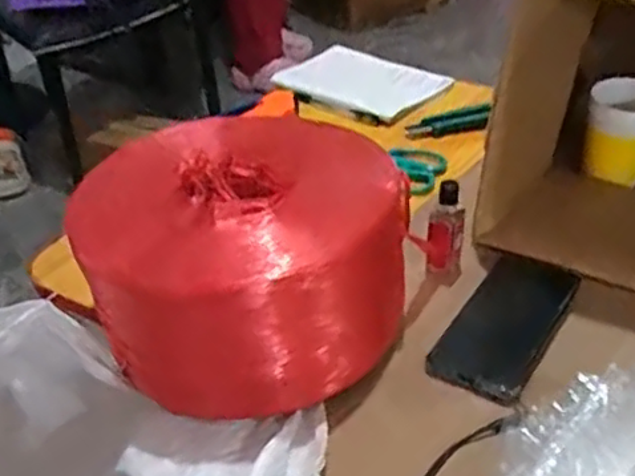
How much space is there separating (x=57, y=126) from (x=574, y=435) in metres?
2.09

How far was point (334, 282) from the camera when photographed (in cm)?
55.7

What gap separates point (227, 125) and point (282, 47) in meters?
2.06

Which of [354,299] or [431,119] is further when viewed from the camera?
[431,119]

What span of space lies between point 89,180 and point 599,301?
446 mm

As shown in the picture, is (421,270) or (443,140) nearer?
(421,270)

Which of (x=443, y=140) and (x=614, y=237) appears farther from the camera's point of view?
(x=443, y=140)

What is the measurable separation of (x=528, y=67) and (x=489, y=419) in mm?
294

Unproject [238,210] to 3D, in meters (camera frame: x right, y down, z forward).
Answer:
(-0.060, -0.019, 0.585)

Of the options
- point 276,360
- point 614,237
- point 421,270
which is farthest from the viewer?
point 614,237

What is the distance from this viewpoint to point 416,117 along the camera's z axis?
1013mm

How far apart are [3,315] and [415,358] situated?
0.32 metres

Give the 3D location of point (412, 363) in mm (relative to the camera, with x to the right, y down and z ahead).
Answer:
(78, 104, 636)

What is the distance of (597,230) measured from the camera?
84.4cm

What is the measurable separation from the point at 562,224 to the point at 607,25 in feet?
0.68

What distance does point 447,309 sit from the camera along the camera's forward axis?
2.285ft

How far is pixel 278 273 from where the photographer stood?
530mm

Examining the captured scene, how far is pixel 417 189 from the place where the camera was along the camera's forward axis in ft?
2.85

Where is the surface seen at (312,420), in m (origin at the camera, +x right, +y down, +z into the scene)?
(-0.004, 0.139, 0.578)

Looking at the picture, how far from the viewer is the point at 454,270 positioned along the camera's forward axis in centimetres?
72.4

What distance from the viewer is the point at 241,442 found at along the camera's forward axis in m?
0.57

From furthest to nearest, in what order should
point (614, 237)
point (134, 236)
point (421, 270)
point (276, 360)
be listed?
point (614, 237), point (421, 270), point (134, 236), point (276, 360)

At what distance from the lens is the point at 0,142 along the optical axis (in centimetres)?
226.9
